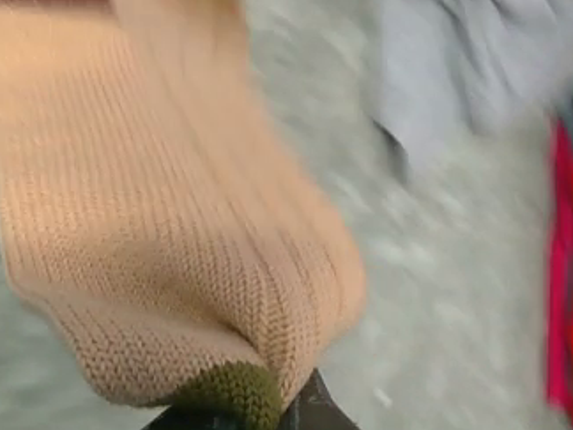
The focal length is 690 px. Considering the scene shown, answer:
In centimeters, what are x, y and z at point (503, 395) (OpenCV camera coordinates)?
(17.3, 14.4, 53.9)

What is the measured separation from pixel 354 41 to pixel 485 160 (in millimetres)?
144

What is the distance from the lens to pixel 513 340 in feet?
1.789

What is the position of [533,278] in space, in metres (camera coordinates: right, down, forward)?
(0.201, 0.052, 0.557)

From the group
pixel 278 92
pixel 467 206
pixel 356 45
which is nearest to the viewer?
pixel 278 92

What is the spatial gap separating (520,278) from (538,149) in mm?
106

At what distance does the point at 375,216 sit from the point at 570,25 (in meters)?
0.251

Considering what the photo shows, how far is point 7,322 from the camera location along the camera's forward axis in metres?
0.348

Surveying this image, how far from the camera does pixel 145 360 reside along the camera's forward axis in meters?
0.110

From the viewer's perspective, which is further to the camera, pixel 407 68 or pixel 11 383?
pixel 407 68

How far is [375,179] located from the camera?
47.3cm

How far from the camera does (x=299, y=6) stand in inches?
17.47

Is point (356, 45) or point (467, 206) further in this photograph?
point (467, 206)

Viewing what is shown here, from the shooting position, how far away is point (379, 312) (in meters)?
0.473

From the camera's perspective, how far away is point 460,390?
514 mm

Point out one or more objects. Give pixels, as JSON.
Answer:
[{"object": "tan sock", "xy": [152, 200]}]

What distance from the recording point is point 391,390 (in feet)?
1.568

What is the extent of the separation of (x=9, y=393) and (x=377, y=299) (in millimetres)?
241
